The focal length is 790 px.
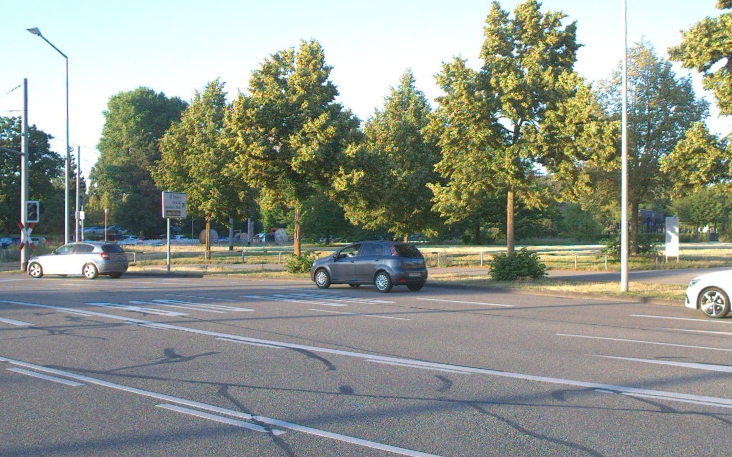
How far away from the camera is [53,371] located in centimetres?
881

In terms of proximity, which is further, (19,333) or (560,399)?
(19,333)

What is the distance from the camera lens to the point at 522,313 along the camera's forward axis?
16.9 meters

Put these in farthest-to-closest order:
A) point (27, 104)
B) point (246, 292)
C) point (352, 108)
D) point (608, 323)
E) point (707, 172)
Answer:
point (27, 104) > point (352, 108) > point (246, 292) > point (707, 172) > point (608, 323)

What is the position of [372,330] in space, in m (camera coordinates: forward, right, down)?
(13.19, 0.11, 1.62)

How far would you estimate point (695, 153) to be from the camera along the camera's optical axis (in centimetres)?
2142

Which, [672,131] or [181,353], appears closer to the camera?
[181,353]

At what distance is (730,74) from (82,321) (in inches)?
689

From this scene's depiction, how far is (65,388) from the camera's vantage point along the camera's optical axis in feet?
25.9

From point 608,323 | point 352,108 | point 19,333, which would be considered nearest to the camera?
point 19,333

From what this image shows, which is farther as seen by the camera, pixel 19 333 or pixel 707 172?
pixel 707 172

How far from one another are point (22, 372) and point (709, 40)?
708 inches

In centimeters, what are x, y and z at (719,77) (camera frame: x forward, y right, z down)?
(2123, 944, -385)

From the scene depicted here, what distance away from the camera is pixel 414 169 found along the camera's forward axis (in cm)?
4035

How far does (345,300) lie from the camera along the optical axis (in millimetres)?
19969

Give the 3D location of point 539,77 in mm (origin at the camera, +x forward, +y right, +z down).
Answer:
(26993, 5910, -4899)

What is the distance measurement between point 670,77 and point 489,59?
11.7 meters

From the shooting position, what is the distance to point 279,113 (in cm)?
3204

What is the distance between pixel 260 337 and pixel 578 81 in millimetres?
16916

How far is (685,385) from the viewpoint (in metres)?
8.55

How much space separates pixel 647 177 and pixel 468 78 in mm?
11777

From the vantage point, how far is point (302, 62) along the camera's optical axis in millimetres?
33220

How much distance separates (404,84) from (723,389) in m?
33.2
